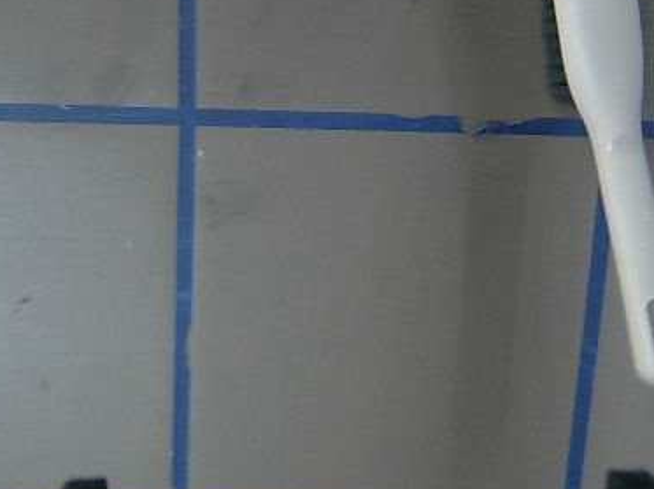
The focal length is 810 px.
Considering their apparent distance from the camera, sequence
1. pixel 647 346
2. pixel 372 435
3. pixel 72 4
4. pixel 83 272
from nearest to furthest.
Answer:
pixel 647 346, pixel 72 4, pixel 83 272, pixel 372 435

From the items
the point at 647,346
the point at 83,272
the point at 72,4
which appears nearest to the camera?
the point at 647,346

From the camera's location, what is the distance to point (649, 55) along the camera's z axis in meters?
0.448

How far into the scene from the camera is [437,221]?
46.7 centimetres

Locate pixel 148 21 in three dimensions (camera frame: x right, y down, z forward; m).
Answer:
(-0.097, -0.121, 0.434)

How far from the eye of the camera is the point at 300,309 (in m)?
0.476

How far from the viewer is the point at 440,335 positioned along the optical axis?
1.583ft

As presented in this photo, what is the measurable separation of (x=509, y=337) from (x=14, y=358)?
0.291 m

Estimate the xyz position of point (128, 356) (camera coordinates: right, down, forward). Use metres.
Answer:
(-0.117, 0.066, 0.479)

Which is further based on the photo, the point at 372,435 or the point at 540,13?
the point at 372,435

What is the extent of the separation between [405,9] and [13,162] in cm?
23.4

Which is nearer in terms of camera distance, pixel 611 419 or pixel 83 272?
pixel 83 272

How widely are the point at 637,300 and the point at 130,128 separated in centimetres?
27.7

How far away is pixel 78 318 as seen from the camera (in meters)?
0.472

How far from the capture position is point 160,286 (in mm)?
470

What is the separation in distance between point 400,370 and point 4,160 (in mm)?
258

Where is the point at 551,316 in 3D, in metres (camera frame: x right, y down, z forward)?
(0.130, 0.041, 0.482)

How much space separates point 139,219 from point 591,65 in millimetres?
254

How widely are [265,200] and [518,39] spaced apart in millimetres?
165

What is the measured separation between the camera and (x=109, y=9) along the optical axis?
17.02 inches

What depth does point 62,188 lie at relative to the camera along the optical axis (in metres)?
0.454

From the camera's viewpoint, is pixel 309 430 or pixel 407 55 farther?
pixel 309 430

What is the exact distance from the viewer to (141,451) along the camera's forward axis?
493 mm
